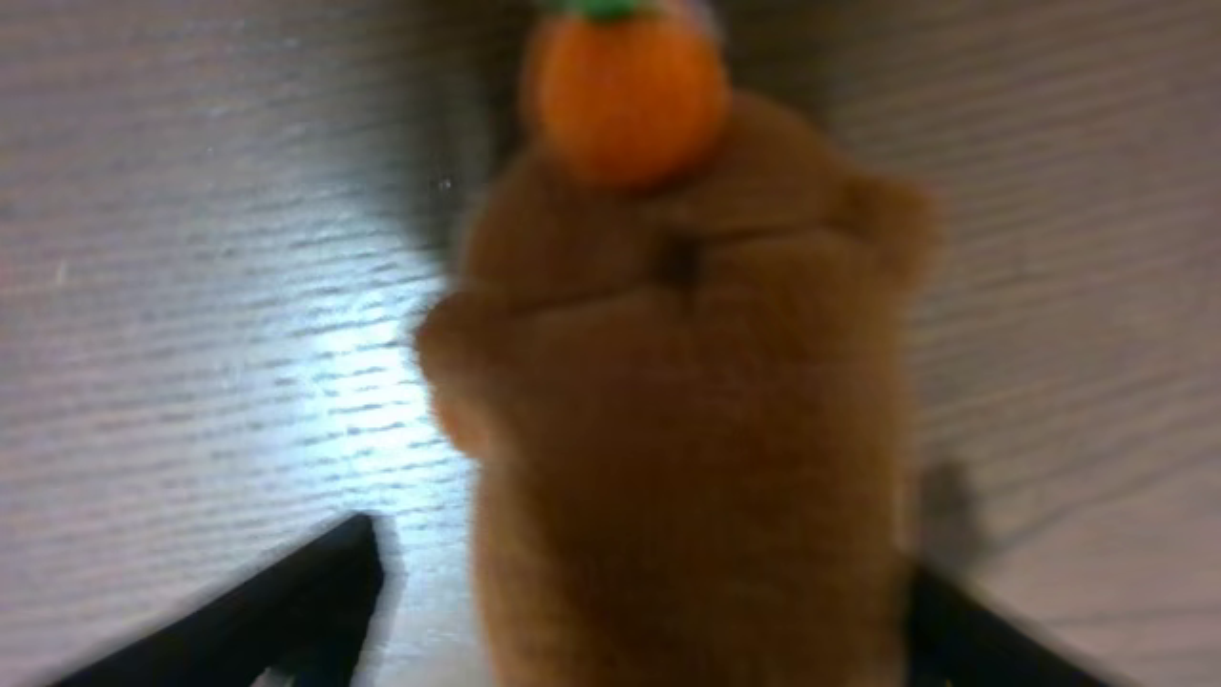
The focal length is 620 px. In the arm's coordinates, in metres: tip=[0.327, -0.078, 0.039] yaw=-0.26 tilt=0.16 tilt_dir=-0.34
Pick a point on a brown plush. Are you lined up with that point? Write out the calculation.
Brown plush: pixel (659, 342)
Spot straight below the gripper: (568, 392)
Error right in the picture ≈ 0.007 m
Error up in the picture ≈ 0.037 m
Picture right, in the arm's axes = (cos(yaw), sin(yaw)) = (cos(-0.26), sin(-0.26)) = (0.966, -0.257)
Picture up, in the arm's axes = (-sin(yaw), cos(yaw)) = (0.257, 0.966)
Move = error right * picture right + error up * picture up = 0.007 * (0.966, -0.257) + 0.037 * (0.257, 0.966) = (0.016, 0.034) m
Target = tip + move = (0.327, -0.078) + (0.016, 0.034) = (0.343, -0.044) m
Distance to move = sqrt(0.016^2 + 0.034^2) = 0.038 m
Lined up (within 0.02 m)? 0.038 >= 0.02, so no
